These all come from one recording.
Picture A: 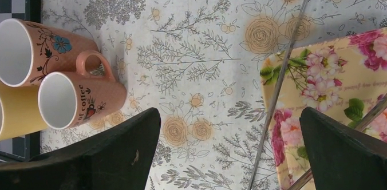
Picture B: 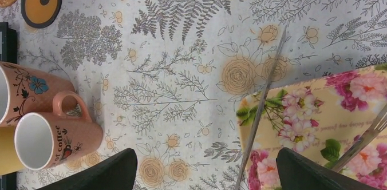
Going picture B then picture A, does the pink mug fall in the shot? no
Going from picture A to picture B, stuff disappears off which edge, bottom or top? bottom
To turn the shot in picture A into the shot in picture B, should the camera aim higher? yes
